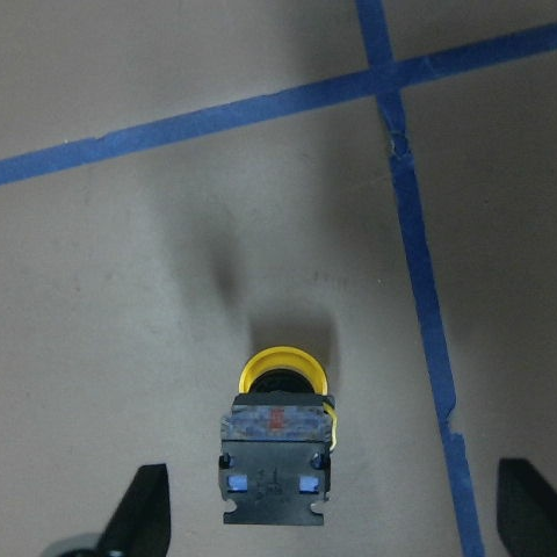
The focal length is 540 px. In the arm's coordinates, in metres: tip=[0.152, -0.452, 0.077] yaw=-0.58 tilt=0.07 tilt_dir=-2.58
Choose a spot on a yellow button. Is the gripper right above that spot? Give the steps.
Yellow button: at (275, 435)
Spot straight below the gripper: (328, 455)
Gap right in the image ≈ -0.017 m
Gap up in the image ≈ 0.006 m
Image right, in the arm's axes = (cos(yaw), sin(yaw)) = (cos(-0.58), sin(-0.58)) = (0.836, -0.548)
Image up, in the arm's axes = (-sin(yaw), cos(yaw)) = (0.548, 0.836)
Move = gap right × image right + gap up × image up = -0.017 × (0.836, -0.548) + 0.006 × (0.548, 0.836) = (-0.011, 0.014) m
Goal = tip + move = (0.152, -0.452) + (-0.011, 0.014) = (0.141, -0.438) m
Length of the move = √((-0.011)² + 0.014²) = 0.018 m
Lined up (within 0.02 m)? 0.018 < 0.02, so yes
